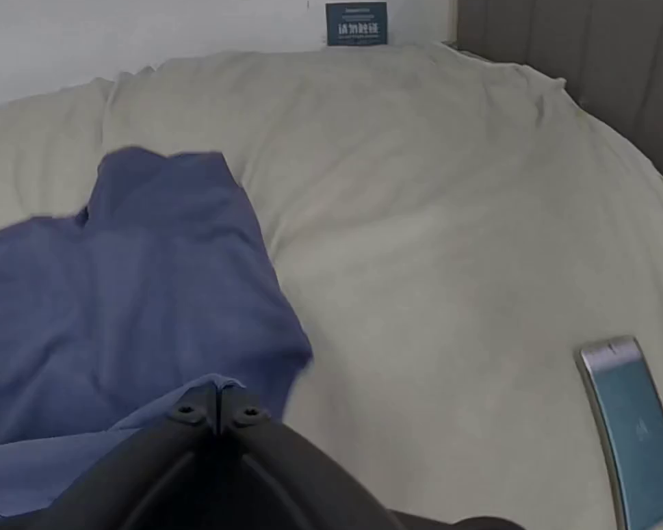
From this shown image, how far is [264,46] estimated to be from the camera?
0.914 m

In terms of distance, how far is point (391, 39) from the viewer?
98.9 centimetres

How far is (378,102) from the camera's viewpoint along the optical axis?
601 millimetres

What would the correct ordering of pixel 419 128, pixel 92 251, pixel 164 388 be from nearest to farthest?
pixel 164 388
pixel 92 251
pixel 419 128

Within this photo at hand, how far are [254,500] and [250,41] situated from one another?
105.3 cm

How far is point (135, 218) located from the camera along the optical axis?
0.351 m

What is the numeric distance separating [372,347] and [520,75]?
65.3 centimetres

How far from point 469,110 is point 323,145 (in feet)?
0.890

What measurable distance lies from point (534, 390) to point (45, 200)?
1.803ft

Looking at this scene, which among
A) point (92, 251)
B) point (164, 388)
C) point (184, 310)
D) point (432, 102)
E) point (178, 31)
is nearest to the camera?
point (164, 388)

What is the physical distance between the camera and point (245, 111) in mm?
568

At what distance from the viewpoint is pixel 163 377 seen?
242 millimetres

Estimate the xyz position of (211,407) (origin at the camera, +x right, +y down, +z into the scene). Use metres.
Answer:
(-0.030, 0.040, 0.098)

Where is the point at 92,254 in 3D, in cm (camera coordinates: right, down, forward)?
(-22.0, -0.6, 31.3)

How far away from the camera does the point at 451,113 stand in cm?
57.2

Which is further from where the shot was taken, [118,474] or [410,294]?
[410,294]

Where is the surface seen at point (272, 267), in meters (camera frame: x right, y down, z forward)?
(-0.050, 0.002, 0.329)

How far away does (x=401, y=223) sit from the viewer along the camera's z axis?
38.1cm

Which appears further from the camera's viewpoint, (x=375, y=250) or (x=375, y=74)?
(x=375, y=74)

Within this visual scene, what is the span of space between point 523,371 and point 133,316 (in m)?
0.308

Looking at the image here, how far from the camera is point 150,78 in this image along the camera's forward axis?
69.9 centimetres

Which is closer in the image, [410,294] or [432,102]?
[410,294]

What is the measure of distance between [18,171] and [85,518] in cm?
59.5
